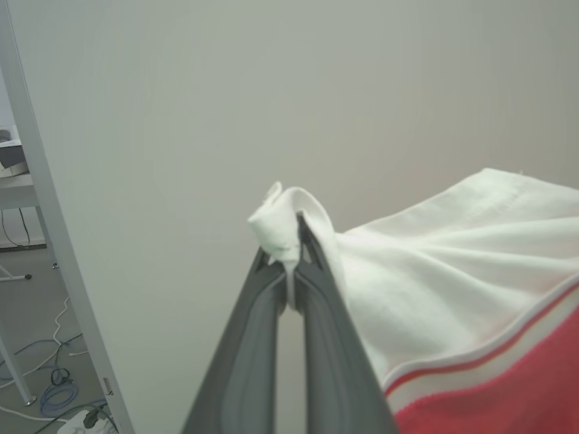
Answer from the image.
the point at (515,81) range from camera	36.2 centimeters.
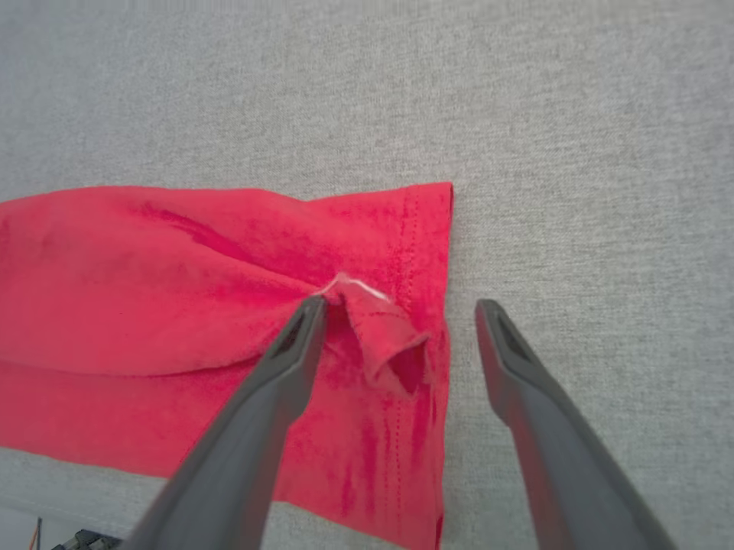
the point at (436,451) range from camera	12.9 centimeters.
